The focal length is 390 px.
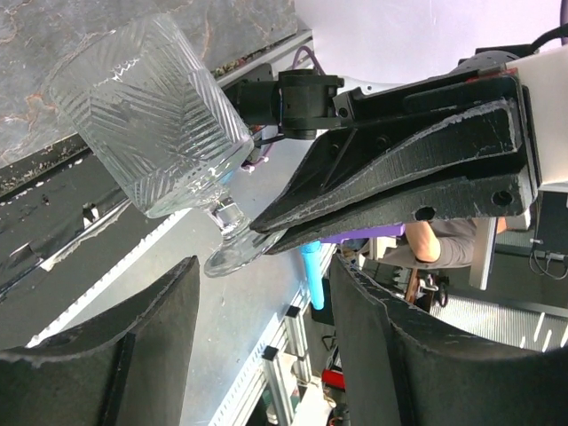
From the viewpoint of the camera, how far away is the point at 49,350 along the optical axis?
0.06 m

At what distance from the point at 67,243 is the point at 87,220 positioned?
29 mm

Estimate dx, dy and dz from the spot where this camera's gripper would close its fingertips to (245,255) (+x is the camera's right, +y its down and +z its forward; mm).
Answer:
(-11, 1, 36)

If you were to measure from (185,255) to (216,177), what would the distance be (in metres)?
0.34

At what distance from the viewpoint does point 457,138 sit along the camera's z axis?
167mm

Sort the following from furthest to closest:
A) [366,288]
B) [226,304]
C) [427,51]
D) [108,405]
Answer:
[427,51], [226,304], [366,288], [108,405]

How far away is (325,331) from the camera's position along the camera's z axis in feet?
12.47

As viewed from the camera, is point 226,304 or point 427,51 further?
point 427,51

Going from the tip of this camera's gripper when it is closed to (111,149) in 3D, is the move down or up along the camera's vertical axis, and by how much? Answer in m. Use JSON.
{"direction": "up", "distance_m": 0.047}

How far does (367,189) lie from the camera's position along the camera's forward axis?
0.18 meters

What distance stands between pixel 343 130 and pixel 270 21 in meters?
0.49

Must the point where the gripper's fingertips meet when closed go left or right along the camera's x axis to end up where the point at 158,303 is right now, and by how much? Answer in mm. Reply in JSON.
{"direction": "left", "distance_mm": 23}

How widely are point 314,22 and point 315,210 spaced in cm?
69.2

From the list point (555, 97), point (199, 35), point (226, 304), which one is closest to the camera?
point (555, 97)

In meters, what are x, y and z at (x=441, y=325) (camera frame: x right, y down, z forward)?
(0.034, 0.025, 0.085)

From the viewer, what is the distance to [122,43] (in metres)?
0.15

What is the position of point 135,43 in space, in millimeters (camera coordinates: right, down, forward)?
(-62, -70, 157)

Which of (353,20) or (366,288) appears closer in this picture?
(366,288)

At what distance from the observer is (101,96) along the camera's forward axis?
15.7 cm

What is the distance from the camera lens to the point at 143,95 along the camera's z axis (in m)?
0.16

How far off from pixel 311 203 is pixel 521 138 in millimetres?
94

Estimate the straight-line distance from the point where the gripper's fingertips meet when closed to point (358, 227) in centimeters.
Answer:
6.0

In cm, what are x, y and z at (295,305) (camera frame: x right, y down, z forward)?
(2.3, 20.4, 84.7)

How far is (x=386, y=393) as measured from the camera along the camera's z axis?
7.6 centimetres

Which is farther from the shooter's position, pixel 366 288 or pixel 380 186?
pixel 380 186

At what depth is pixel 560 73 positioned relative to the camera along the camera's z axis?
0.16 meters

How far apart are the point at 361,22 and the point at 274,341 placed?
648 mm
